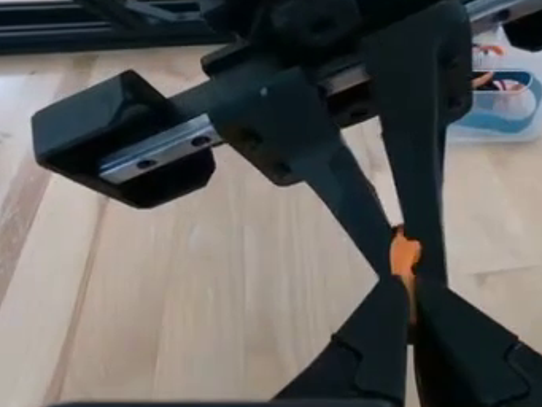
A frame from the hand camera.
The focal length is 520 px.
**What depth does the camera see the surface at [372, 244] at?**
13.4 centimetres

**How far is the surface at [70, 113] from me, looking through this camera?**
16.1 centimetres

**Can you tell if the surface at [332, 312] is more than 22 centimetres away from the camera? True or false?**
true

